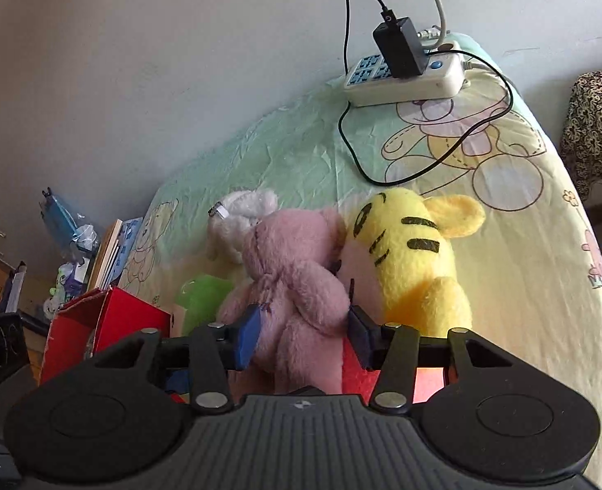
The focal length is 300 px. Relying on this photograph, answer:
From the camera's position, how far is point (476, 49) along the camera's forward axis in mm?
314

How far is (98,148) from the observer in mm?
644

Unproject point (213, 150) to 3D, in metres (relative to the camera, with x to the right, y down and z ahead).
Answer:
(-0.192, -0.206, 0.627)

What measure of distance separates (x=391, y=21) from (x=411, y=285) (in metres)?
0.284

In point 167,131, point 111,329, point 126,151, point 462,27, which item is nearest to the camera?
point 111,329

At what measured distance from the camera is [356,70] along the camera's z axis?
0.381m

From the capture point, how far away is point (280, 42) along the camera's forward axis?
1.400 ft

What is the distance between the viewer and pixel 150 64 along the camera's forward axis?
0.460 meters

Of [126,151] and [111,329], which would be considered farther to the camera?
[126,151]

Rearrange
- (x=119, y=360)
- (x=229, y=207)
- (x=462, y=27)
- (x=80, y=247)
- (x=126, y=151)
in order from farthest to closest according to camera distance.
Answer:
1. (x=80, y=247)
2. (x=126, y=151)
3. (x=462, y=27)
4. (x=229, y=207)
5. (x=119, y=360)

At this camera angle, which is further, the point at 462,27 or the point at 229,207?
the point at 462,27

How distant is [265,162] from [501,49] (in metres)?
0.460

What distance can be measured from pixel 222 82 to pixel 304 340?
20.57 inches

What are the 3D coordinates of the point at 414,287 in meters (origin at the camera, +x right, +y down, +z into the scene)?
(0.050, 0.019, 0.128)

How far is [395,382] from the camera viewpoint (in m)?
0.063

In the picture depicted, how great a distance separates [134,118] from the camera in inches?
22.37

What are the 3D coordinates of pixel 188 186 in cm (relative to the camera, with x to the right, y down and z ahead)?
(-23.6, -12.2, 60.3)

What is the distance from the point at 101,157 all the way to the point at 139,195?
0.167 m

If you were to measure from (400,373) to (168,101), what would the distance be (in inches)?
25.28

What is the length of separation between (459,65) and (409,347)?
0.344 m

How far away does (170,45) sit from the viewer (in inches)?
16.82

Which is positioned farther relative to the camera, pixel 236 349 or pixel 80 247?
pixel 80 247

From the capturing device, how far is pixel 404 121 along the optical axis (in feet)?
1.054
